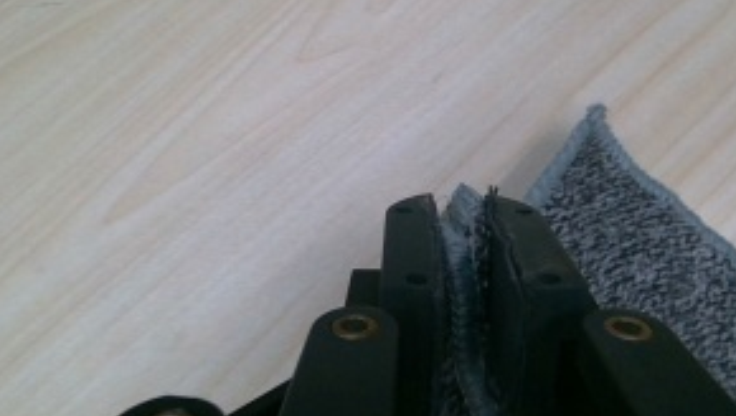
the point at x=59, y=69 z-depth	7.1 in
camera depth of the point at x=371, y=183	6.2 in
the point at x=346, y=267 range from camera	5.9 in
